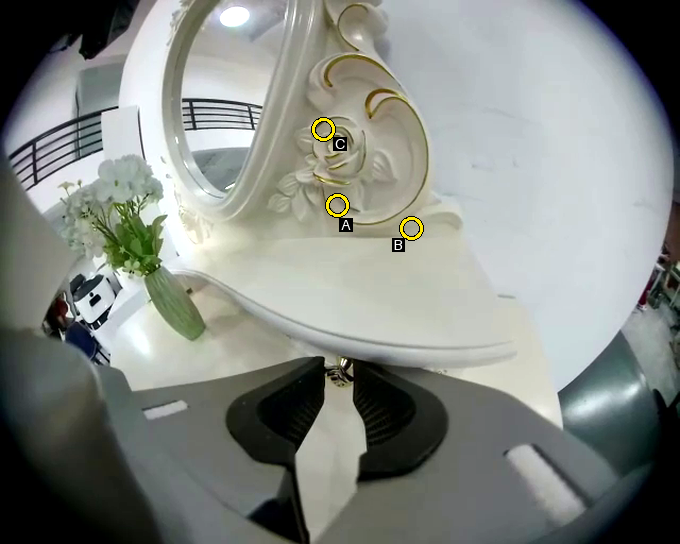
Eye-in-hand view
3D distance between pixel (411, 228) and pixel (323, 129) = 5.4 in.
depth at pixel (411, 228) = 6.2 in.
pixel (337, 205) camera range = 6.9 in.
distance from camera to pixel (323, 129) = 5.1 in.
